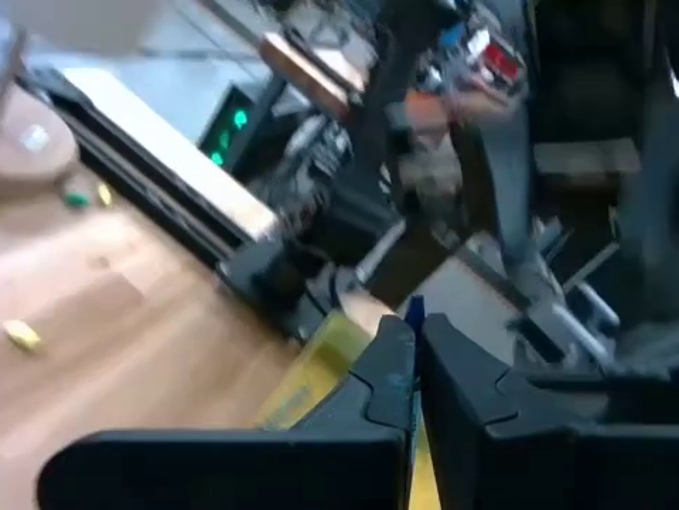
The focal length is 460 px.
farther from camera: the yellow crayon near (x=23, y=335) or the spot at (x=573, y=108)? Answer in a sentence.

Ranking the yellow crayon near (x=23, y=335) and the spot at (x=573, y=108) by depth, the farther comes out as the yellow crayon near (x=23, y=335).

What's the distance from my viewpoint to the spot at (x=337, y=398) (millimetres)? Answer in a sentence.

The estimated depth of the spot at (x=337, y=398) from the camera is 67 mm.

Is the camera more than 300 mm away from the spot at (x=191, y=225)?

Yes

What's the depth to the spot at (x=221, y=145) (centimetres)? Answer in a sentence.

Seen from the camera, the spot at (x=221, y=145) lies at a depth of 200.4 cm.

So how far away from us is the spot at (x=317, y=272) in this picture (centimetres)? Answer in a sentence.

In this image, the depth of the spot at (x=317, y=272) is roughly 50.2 cm.

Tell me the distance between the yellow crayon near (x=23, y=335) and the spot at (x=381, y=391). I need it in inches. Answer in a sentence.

The Euclidean distance from the yellow crayon near (x=23, y=335) to the spot at (x=381, y=391) measures 14.5 in.

